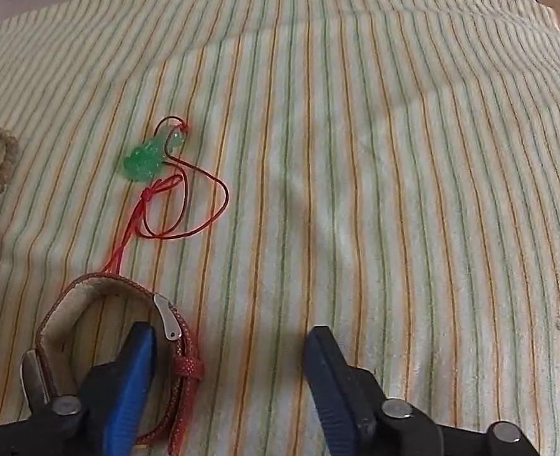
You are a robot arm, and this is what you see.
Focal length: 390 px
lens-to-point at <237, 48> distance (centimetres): 19
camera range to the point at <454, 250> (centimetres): 14
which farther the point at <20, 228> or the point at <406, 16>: point at <406, 16>
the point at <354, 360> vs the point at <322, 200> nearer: point at <354, 360>
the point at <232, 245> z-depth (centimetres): 14
